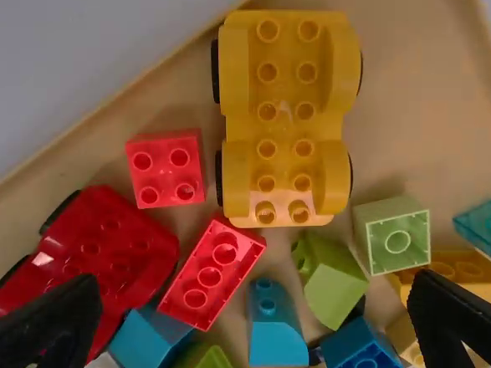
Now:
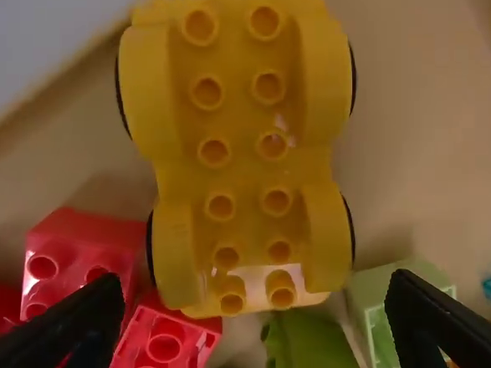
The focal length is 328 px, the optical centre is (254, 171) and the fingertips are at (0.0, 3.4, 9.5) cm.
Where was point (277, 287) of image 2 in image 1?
[298, 208]
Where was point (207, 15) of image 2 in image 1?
[273, 23]
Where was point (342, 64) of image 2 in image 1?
[355, 62]
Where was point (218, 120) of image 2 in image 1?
[272, 91]
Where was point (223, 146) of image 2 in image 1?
[273, 109]
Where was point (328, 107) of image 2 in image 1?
[344, 89]
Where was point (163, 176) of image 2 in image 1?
[232, 125]
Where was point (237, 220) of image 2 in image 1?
[277, 159]
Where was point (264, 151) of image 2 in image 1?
[299, 115]
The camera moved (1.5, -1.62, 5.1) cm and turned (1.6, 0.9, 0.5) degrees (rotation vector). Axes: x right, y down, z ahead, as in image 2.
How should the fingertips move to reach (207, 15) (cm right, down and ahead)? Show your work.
Match in image 1: (273, 23)
Lens distortion: small
Without the rotation = (273, 23) rotated by (-1.6, -0.9, -0.5) degrees = (266, 34)
Shift in x = 266 - 207 = 59 px
Pixels from centre = 266 - 254 = 12 px
Depth = (focal length * move right - pixels from centre * move ahead) / shift = (328 * 1.5 - 12 * 5.1) / 59 = (492 - 61.2) / 59 = 430.8 / 59 = 7.3 cm
Right of the camera = (x - centre x) * depth / focal length = (207 - 254) * 7.3 / 328 = -1.0 cm
Down from the camera = (y - centre y) * depth / focal length = (15 - 171) * 7.3 / 328 = -3.5 cm
From the fingertips = (right, down, depth) - fingertips = (-1.0, -3.5, 7.3) - (0.0, 3.4, 9.5) = (-1.0, -6.9, -2.2) cm
Would closing now pinch that exact spot? no
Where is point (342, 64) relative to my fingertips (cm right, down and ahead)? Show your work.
Match in image 1: (355, 62)
Lens distortion: small
Without the rotation = (355, 62) rotated by (-1.6, -0.9, -0.5) degrees = (348, 72)
Shift in y = 72 - 64 = 8 px, too small to triangulate
Estimated depth ~ 7.7 cm
Right of the camera = (x - centre x) * depth / focal length = (342 - 254) * 7.7 / 328 = 2.1 cm
Down from the camera = (y - centre y) * depth / focal length = (64 - 171) * 7.7 / 328 = -2.5 cm
From the fingertips = (right, down, depth) - fingertips = (2.1, -2.5, 7.7) - (0.0, 3.4, 9.5) = (2.1, -5.9, -1.8) cm
Would closing now pinch that exact spot? no
